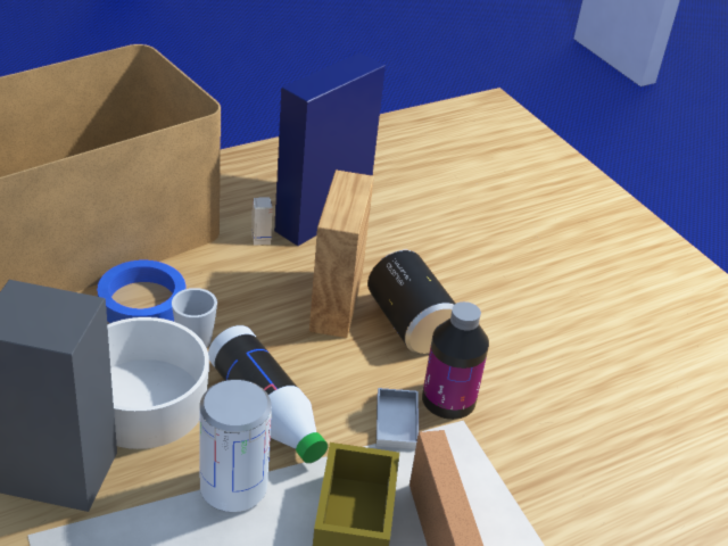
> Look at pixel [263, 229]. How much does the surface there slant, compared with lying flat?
90 degrees.
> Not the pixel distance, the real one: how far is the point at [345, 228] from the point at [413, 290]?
4.6 inches.
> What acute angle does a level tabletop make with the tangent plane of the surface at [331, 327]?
90 degrees.
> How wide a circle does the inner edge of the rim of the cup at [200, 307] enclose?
1.7 inches.
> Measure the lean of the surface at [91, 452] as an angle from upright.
0 degrees.
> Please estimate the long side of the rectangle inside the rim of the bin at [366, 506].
3.6 inches.
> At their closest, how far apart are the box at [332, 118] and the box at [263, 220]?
0.4 inches.
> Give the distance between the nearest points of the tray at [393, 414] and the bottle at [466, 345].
0.2 inches.
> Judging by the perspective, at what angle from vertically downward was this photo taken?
51 degrees.
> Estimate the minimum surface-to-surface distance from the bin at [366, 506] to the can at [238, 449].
2.2 inches.
